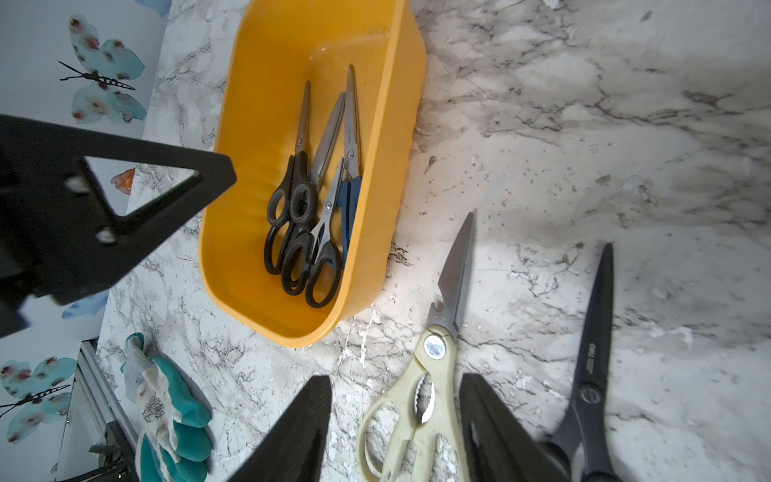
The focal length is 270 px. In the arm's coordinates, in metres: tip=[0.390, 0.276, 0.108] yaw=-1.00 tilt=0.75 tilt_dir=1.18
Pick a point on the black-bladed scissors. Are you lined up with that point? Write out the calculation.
Black-bladed scissors: at (582, 427)
Spot straight below the gripper: (455, 340)
Gap right in the picture ~ 0.066 m
Gap up in the picture ~ -0.036 m
Picture right, in the arm's axes = (cos(yaw), sin(yaw)) = (cos(-1.00), sin(-1.00)) = (0.540, -0.841)
Picture up, in the arm's axes = (-sin(yaw), cos(yaw)) = (0.841, 0.540)
Move = gap right * picture right + gap up * picture up = 0.066 * (0.540, -0.841) + (-0.036) * (0.841, 0.540) = (0.005, -0.075) m
Target = tip + move = (0.390, 0.276) + (0.005, -0.075) = (0.395, 0.201) m
Distance to move = sqrt(0.005**2 + (-0.075)**2) = 0.075 m
Lined up (within 0.02 m)? 0.075 >= 0.02, so no
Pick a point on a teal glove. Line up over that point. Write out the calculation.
Teal glove: at (175, 444)
Spot straight below the gripper: (455, 340)
Gap right in the picture ~ -0.312 m
Gap up in the picture ~ -0.134 m
Picture right, in the arm's axes = (cos(yaw), sin(yaw)) = (cos(-1.00), sin(-1.00)) = (0.540, -0.841)
Picture up, in the arm's axes = (-sin(yaw), cos(yaw)) = (0.841, 0.540)
Move = gap right * picture right + gap up * picture up = -0.312 * (0.540, -0.841) + (-0.134) * (0.841, 0.540) = (-0.281, 0.190) m
Target = tip + move = (0.390, 0.276) + (-0.281, 0.190) = (0.109, 0.466) m
Distance to move = sqrt((-0.281)**2 + 0.190**2) = 0.339 m
Lined up before moving (within 0.02 m)? 0.339 >= 0.02, so no
